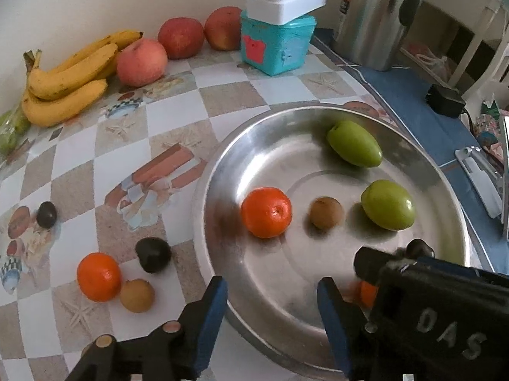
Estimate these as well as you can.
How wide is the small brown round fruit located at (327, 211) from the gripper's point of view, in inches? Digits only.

1.0

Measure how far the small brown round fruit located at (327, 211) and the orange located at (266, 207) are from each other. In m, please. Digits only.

0.049

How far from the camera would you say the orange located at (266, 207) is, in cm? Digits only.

16.2

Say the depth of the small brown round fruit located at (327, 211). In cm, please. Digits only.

17.8

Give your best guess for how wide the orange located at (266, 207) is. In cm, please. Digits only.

3.6

